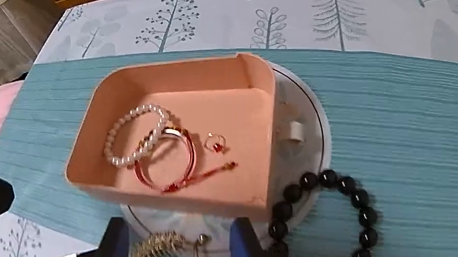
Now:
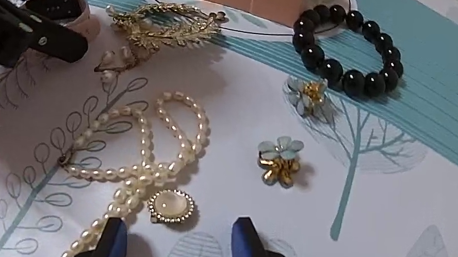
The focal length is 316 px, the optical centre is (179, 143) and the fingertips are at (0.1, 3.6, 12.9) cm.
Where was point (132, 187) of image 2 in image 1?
out of view
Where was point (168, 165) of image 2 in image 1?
out of view
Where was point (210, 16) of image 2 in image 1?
[195, 247]
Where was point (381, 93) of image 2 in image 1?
out of view
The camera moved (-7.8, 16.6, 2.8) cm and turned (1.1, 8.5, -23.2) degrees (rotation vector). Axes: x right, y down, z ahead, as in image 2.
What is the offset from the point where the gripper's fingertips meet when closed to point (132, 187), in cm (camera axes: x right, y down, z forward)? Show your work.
Same point in image 1: out of view, so can't triangulate
Depth by eye ≈ 13.7 cm
Right of the camera = (x − centre x) × depth / focal length = (132 − 179) × 13.7 / 316 = -2.0 cm
Down from the camera = (y − centre y) × depth / focal length = (187 − 143) × 13.7 / 316 = 1.9 cm
From the fingertips = (right, down, depth) − fingertips = (-2.0, 1.9, 13.7) − (0.1, 3.6, 12.9) = (-2.1, -1.7, 0.8) cm
Between the fingers? maybe
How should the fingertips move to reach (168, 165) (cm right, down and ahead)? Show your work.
Same point in image 1: out of view, so can't triangulate
Depth by eye ≈ 14.2 cm
Right of the camera = (x − centre x) × depth / focal length = (168 − 179) × 14.2 / 316 = -0.5 cm
Down from the camera = (y − centre y) × depth / focal length = (165 − 143) × 14.2 / 316 = 1.0 cm
From the fingertips = (right, down, depth) − fingertips = (-0.5, 1.0, 14.2) − (0.1, 3.6, 12.9) = (-0.6, -2.6, 1.3) cm
Between the fingers? no
